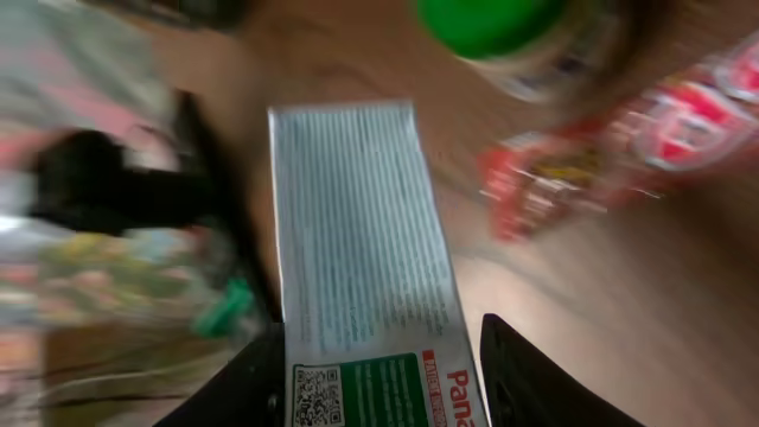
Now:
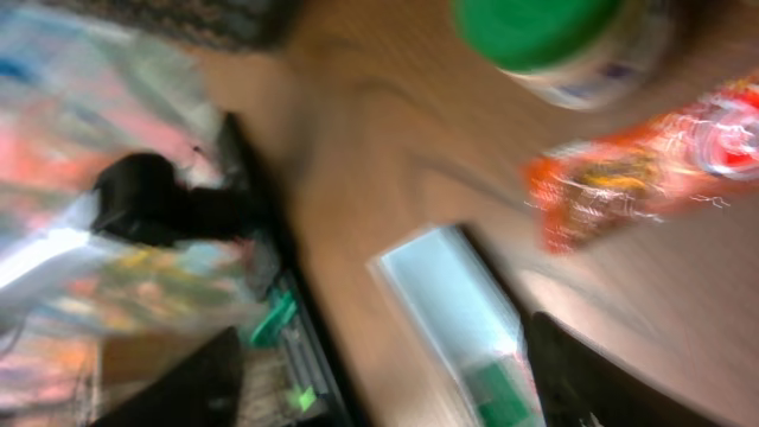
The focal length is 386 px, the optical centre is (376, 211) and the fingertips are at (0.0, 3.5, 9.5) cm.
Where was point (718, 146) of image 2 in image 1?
[655, 139]
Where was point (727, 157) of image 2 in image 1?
[663, 149]
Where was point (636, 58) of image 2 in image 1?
[584, 52]
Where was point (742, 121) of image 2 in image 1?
[677, 116]
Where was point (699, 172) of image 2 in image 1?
[638, 164]
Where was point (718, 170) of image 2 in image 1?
[654, 162]
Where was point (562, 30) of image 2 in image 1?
[515, 18]
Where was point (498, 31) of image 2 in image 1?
[455, 16]
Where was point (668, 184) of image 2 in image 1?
[611, 175]
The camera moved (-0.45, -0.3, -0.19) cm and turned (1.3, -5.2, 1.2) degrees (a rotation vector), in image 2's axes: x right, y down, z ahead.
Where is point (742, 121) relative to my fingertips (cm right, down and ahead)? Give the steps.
In image 1: (677, 116)
Lens distortion: small
Without the rotation = (677, 116) rotated by (-1.3, 5.2, -1.2) degrees = (734, 111)
Shift in y = 111 - 121 = -10 px
Pixels from centre = 111 - 211 = -100 px
Depth = (focal length · move down - pixels from centre · move ahead) / shift = (386 · (-0.3) - (-100) · (-0.19)) / (-10) = (-115.8 - 19) / (-10) = -134.8 / (-10) = 13.5 cm
Right of the camera ≈ 13.0 cm
Down from the camera ≈ -3.2 cm
From the fingertips = (right, down, depth) - fingertips = (13.0, -3.2, 13.5) - (0.0, 3.5, 9.5) = (13.0, -6.7, 4.0) cm
Between the fingers? no
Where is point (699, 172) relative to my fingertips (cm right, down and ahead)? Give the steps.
In image 1: (638, 164)
Lens distortion: small
Without the rotation = (638, 164) rotated by (-1.3, 5.2, -1.2) degrees = (691, 164)
Shift in x = 691 - 699 = -8 px, too small to triangulate
Estimated depth ≈ 15.1 cm
Right of the camera ≈ 12.8 cm
Down from the camera ≈ -1.6 cm
From the fingertips = (right, down, depth) - fingertips = (12.8, -1.6, 15.1) - (0.0, 3.5, 9.5) = (12.8, -5.1, 5.6) cm
Between the fingers? no
